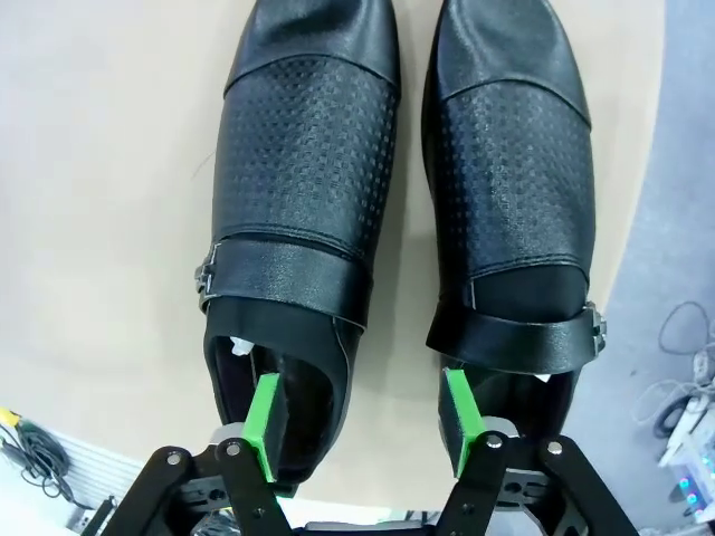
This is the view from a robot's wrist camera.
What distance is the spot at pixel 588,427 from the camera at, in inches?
About 58.6 inches.
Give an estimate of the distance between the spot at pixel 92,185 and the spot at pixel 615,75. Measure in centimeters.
About 32.8 centimeters, straight-line.
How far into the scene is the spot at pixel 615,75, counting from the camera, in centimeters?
Maybe 17.2 centimeters.
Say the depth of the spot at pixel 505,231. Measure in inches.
The depth is 5.9 inches.
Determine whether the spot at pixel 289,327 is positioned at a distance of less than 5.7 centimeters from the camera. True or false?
false
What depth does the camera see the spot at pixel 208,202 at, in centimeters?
22.6 centimeters from the camera.
